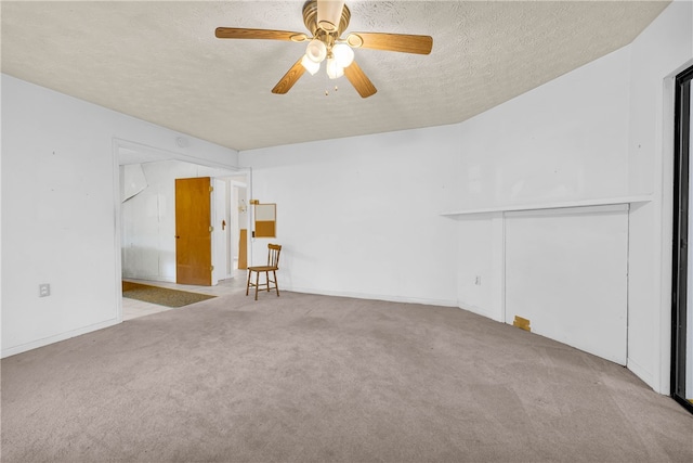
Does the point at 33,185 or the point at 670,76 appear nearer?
the point at 670,76

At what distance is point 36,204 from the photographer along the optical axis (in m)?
2.63

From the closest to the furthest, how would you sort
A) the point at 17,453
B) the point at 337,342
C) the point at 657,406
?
the point at 17,453, the point at 657,406, the point at 337,342

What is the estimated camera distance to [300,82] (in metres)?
2.65

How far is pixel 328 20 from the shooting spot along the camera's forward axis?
149 cm

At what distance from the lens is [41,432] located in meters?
1.54

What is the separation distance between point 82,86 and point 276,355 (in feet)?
10.3

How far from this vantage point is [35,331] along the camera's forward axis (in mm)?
2605

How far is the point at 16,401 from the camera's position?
1809 millimetres

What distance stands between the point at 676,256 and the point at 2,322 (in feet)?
17.0

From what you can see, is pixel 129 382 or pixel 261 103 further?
pixel 261 103

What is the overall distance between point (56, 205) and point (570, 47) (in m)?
4.80

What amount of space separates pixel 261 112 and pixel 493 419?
11.8 ft

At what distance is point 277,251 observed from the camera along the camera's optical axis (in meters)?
4.77

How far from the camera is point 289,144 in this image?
478 cm

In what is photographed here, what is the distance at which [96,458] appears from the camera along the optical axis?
1.36 metres

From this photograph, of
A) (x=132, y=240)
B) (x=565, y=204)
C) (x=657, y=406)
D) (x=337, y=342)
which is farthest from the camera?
(x=132, y=240)

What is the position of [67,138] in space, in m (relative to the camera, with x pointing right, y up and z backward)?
(-2.86, 0.95, -2.86)

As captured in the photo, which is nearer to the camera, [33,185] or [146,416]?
[146,416]

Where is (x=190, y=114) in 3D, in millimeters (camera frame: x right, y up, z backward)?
(-1893, 1415, -3373)

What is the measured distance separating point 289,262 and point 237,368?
267cm

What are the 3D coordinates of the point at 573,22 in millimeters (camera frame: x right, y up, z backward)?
(1535, 1414, -1887)

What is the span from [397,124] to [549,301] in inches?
108
